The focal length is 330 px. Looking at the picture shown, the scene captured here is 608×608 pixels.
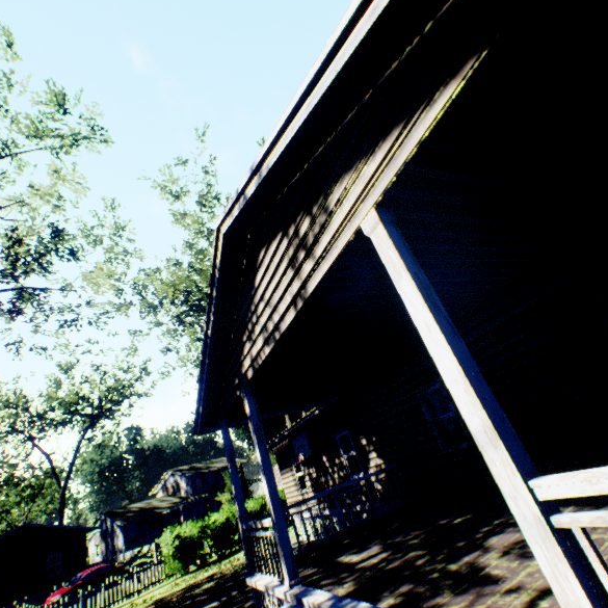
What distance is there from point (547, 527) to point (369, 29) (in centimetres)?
344

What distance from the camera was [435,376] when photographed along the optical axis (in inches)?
345

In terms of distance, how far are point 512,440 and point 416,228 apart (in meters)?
2.27

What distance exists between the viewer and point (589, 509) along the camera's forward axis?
4504 millimetres

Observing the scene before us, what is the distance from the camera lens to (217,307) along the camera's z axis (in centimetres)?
666

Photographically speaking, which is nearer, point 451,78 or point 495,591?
point 451,78

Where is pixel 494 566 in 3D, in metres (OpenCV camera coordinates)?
(2.20, 3.04, 3.86)

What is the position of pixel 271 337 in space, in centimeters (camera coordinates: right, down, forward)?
(-53, 54, 549)

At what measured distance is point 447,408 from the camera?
39.6 feet

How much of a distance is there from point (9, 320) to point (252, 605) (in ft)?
55.3

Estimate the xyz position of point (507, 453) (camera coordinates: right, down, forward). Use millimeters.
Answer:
(1340, 983, 2191)

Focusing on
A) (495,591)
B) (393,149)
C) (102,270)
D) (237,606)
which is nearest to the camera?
(393,149)

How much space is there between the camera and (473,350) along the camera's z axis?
779 centimetres

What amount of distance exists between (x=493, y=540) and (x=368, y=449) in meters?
7.04

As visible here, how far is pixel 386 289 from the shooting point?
15.9 feet

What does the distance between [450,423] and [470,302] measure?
22.4 ft

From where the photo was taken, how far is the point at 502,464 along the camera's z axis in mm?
2222

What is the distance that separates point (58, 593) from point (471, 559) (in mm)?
31694

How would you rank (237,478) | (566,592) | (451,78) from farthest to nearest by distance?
(237,478)
(451,78)
(566,592)

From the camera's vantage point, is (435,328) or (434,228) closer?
(435,328)

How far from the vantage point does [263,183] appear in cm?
424

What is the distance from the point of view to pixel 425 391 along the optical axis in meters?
9.09

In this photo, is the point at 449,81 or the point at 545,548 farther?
the point at 449,81
